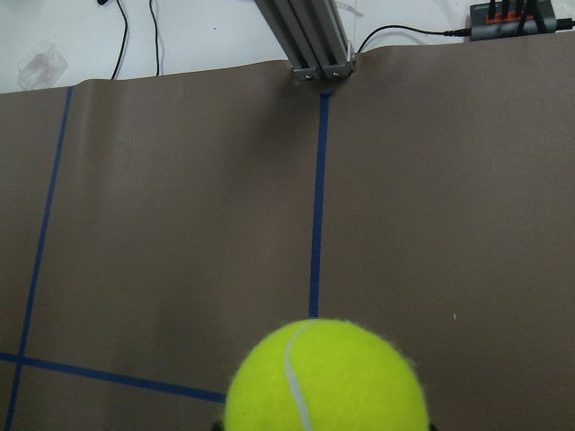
Could you tell me how far apart the point at <349, 131> and the point at <158, 153> really are, in cm? approx. 25.3 cm
Report the depth value at the point at <158, 153>. (in cm) approx. 54.6 cm
Tell me how far into the scene the point at <349, 131> sits, measured from the camera. (in cm) approx. 46.6 cm
Let me know how far beyond the point at <569, 127> the point at <9, 266> sits along the viewing direction. (in cm) approx. 19.8 cm
